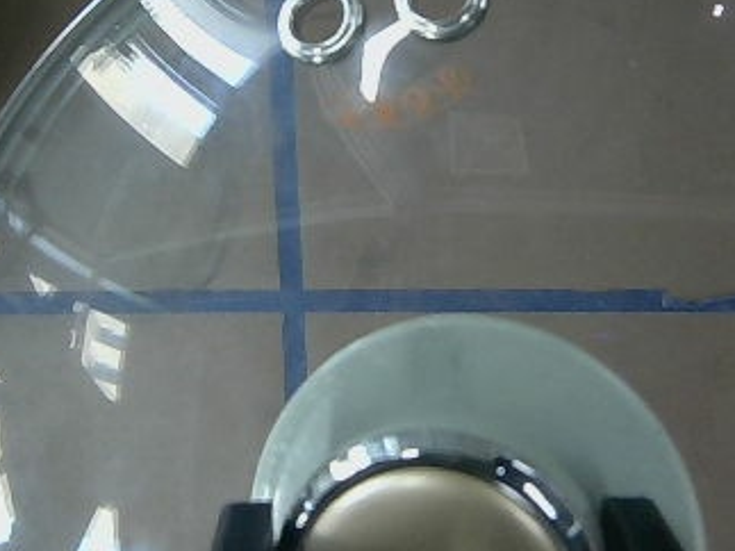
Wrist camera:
distance camera to the spot at 604,417 (m):
0.16
depth of the spot at 246,308 (m):
0.45
viewer distance to the spot at 403,358 (m):
0.16
camera range gap the spot at 433,267 over the spot at 369,549 (m):
0.30
distance camera to the spot at 62,540 (m):
0.24
direct distance the spot at 62,540–the spot at 403,358 (m):
0.12
the spot at 119,315 distance to camera (m):
0.24
the spot at 246,308 to the spot at 119,315 straight line (m):
0.21
